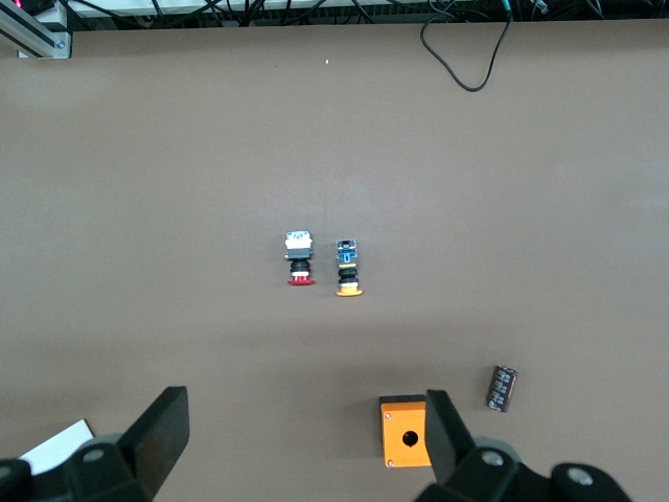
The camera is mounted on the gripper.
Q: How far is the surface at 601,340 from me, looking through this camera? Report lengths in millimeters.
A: 612 millimeters
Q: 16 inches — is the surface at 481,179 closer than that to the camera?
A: Nope
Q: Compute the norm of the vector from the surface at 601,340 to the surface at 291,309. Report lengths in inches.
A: 18.8 inches
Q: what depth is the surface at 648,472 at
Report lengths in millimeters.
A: 610 millimeters
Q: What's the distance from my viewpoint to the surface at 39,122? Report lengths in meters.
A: 0.622 meters
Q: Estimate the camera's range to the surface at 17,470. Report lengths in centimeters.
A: 10.2 centimeters
